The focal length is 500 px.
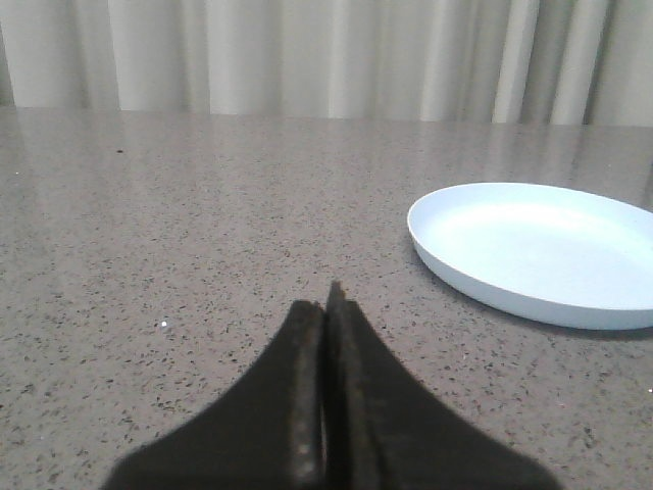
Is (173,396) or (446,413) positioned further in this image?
(173,396)

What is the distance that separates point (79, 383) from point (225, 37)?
57.4 cm

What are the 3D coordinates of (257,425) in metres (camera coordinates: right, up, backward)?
(-0.009, -0.027, -0.068)

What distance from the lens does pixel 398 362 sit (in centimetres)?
9.0

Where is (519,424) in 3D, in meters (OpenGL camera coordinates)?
(0.078, -0.082, -0.204)

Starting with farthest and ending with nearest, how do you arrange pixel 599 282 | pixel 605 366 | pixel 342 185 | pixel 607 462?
pixel 342 185 > pixel 599 282 > pixel 605 366 > pixel 607 462

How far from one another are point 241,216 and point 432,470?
342 millimetres

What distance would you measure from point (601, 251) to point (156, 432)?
12.03 inches

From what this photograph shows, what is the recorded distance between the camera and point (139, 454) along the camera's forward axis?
0.060 metres

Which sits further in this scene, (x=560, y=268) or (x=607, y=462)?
(x=560, y=268)

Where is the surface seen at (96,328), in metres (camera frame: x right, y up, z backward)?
(-0.117, -0.054, -0.256)

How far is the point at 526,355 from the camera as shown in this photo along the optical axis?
24.4cm

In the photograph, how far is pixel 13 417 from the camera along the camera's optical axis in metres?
0.201

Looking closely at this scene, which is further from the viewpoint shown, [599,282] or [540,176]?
[540,176]

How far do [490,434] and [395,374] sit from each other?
0.138 metres

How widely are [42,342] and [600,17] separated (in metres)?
0.743

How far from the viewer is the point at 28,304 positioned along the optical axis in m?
0.275

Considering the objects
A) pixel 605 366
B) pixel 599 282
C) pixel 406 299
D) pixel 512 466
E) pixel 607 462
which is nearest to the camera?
pixel 512 466

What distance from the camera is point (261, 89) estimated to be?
73.3 centimetres

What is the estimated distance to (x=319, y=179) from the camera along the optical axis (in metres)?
0.481

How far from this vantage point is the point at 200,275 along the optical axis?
307mm

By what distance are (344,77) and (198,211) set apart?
39.2 cm

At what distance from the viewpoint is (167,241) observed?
0.349 m
